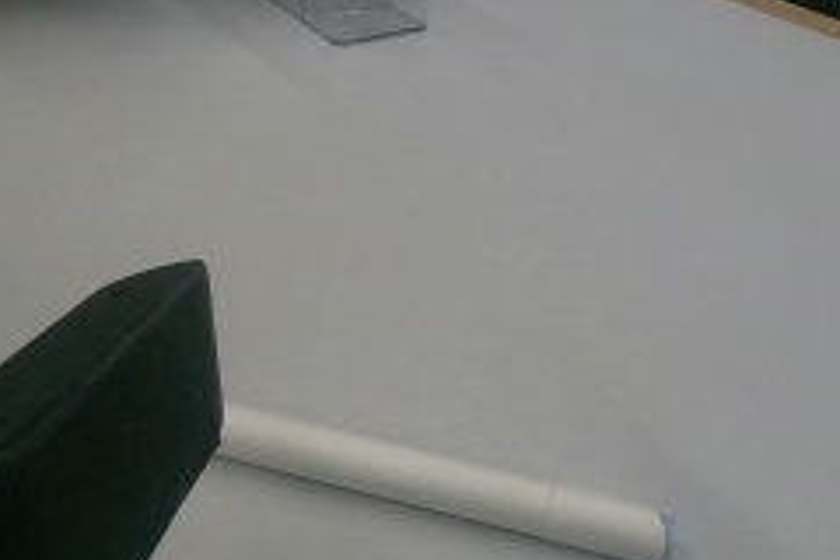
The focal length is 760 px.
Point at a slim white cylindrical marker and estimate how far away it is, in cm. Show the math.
Position in the image: (554, 512)
Edge pixels: (438, 513), (451, 459)
Apparent span = √((451 − 438)² + (513 − 459)²) = 56 px
Physical span ≈ 1.3 cm
Depth = focal length × physical span / apparent span = 760 × 1.3 / 56 = 17.6 cm
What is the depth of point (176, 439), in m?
0.081
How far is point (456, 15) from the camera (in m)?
0.463
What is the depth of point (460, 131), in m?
0.341
